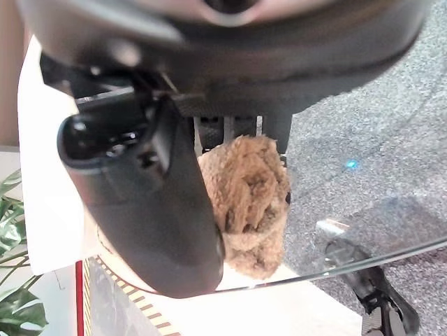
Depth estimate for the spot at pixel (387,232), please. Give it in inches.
18.3 inches

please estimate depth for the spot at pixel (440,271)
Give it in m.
0.411 metres

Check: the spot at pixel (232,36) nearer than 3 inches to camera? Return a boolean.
true

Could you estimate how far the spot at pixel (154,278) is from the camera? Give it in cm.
8.4 centimetres

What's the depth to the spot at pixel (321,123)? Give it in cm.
52.6 centimetres

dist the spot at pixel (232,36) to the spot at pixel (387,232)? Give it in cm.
57.8 centimetres

